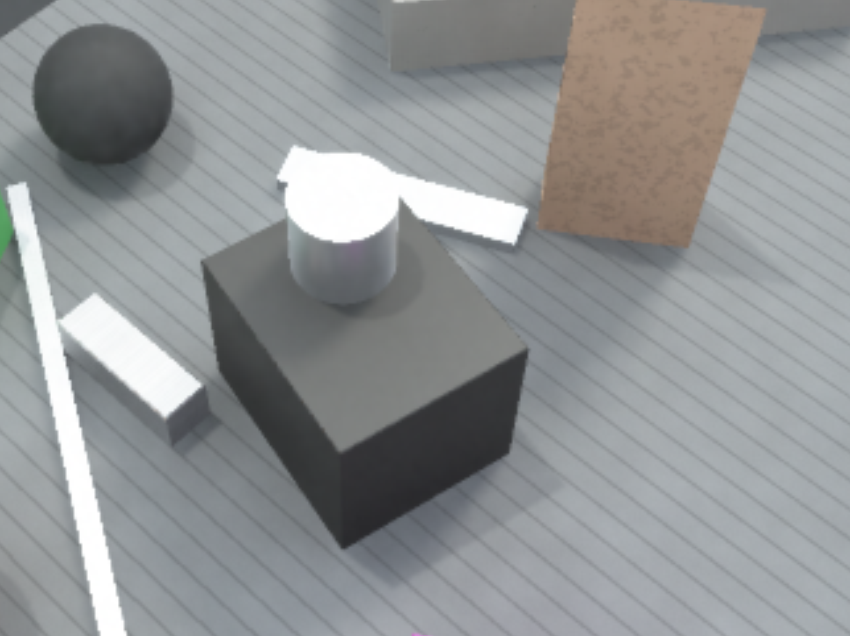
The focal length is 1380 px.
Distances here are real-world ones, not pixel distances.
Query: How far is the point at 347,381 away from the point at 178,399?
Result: 0.08m
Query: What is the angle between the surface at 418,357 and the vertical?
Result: 90°
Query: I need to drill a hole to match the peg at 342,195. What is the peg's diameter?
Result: 0.04m
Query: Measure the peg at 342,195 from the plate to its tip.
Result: 0.03m
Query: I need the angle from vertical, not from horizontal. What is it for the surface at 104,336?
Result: 90°
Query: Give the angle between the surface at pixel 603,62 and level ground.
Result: 90°
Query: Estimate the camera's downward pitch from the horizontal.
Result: 56°
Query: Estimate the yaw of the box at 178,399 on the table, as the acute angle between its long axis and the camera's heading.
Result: 51°
